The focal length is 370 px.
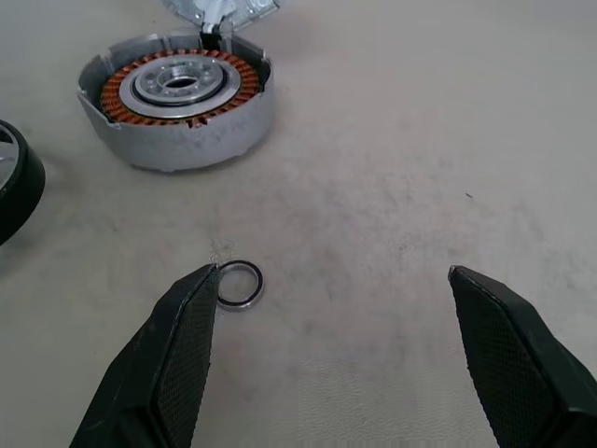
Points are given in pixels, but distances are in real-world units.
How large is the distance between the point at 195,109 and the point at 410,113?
11.7 centimetres

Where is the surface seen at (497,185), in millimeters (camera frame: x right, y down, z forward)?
(93, -15, 166)

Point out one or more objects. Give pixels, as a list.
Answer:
- small metal ring (238, 284)

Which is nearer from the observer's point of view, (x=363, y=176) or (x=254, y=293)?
(x=254, y=293)

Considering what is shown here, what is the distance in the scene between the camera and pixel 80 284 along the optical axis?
0.428ft

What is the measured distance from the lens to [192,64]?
0.188 meters

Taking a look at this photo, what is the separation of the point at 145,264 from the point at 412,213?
110 mm

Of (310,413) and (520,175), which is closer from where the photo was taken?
(310,413)

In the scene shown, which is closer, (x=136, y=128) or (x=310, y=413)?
(x=310, y=413)

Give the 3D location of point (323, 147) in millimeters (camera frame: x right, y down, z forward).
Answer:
(15, -36, 185)

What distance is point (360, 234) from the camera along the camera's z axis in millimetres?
148

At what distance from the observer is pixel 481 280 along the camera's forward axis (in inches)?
3.55

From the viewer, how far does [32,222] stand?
0.487 ft

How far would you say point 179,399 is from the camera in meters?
0.069

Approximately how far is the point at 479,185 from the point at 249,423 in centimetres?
13.8

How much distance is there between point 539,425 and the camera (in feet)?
0.207

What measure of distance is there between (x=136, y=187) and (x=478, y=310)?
143 mm

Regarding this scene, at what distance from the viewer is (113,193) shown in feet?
0.527
